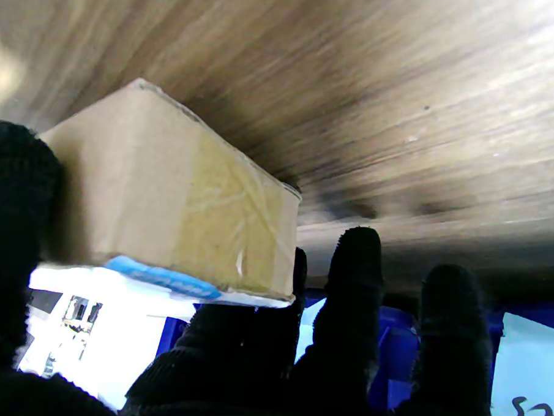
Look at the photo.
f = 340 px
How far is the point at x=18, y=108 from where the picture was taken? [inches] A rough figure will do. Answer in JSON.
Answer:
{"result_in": 4}
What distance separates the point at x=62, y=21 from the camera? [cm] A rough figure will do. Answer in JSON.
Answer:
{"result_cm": 8}
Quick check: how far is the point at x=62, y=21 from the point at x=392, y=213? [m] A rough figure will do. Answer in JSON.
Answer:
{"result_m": 0.12}
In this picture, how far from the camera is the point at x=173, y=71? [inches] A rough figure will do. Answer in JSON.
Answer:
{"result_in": 3}
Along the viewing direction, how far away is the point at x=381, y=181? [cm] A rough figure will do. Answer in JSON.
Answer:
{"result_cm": 12}
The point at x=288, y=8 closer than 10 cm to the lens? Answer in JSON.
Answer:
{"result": true}
